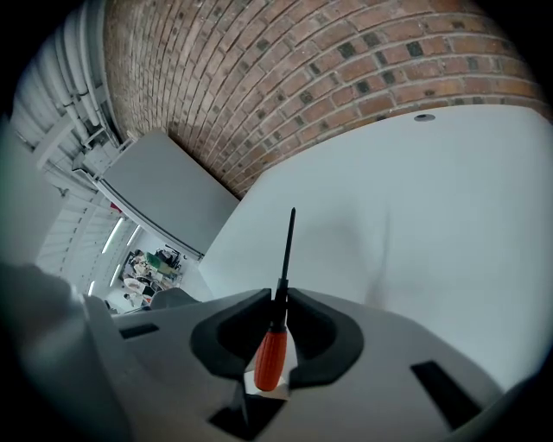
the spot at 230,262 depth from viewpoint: 13.6 in
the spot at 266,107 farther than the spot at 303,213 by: 5.4 in
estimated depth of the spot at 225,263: 14.2 in
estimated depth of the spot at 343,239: 6.8 in
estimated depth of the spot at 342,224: 7.4 in
